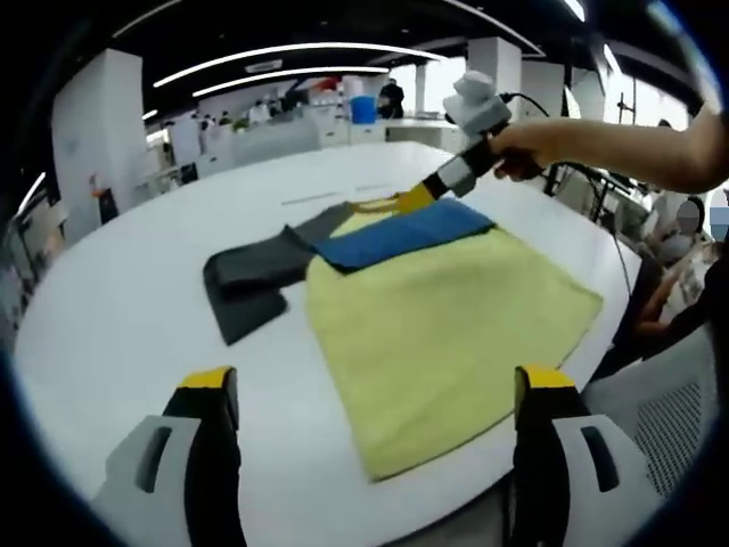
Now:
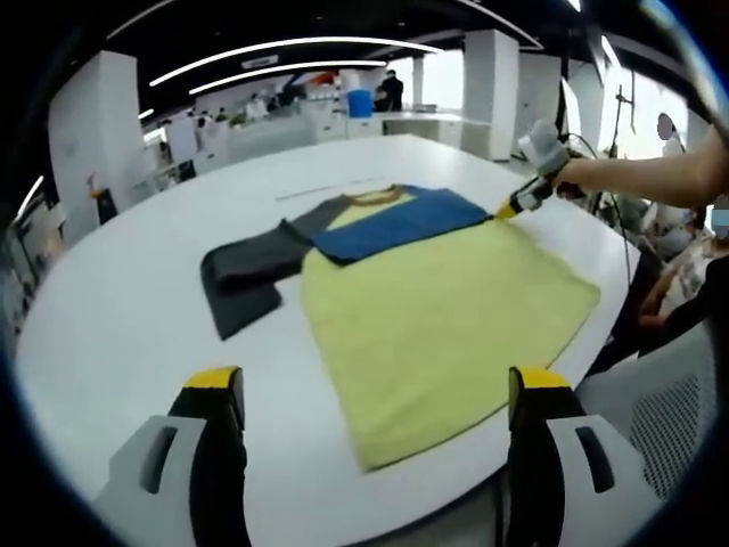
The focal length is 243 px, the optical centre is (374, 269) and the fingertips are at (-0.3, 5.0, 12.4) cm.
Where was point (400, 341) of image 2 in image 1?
[405, 349]
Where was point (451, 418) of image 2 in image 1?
[457, 427]
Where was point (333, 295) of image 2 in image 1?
[337, 303]
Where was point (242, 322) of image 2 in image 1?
[247, 328]
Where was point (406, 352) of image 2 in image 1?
[411, 361]
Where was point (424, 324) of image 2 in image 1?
[428, 332]
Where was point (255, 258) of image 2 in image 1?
[259, 264]
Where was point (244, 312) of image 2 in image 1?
[248, 318]
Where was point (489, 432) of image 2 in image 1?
[495, 439]
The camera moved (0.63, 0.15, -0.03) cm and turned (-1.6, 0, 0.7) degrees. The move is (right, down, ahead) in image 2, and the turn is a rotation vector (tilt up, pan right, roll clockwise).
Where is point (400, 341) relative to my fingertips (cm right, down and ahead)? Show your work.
Match in image 1: (405, 349)
Lens distortion: small
Without the rotation = (405, 349) rotated by (1.6, 0, -0.7) degrees = (406, 341)
Shift in x = 406 - 400 = 6 px, too small to triangulate
Estimated depth: about 22.5 cm
Right of the camera = (x - centre x) * depth / focal length = (400 - 374) * 22.5 / 243 = 2.4 cm
Down from the camera = (y - centre y) * depth / focal length = (341 - 269) * 22.5 / 243 = 6.7 cm
Offset = (right, down, depth) - fingertips = (2.4, 6.7, 22.5) - (-0.3, 5.0, 12.4) = (2.7, 1.7, 10.1) cm
Between the fingers? no
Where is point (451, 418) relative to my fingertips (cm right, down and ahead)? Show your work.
Match in image 1: (457, 427)
Lens distortion: too large to triangulate
Estimated depth: about 16.0 cm
Right of the camera: about 6.1 cm
Down from the camera: about 11.9 cm
Offset = (right, down, depth) - fingertips = (6.1, 11.9, 16.0) - (-0.3, 5.0, 12.4) = (6.4, 6.9, 3.6) cm
Between the fingers? no
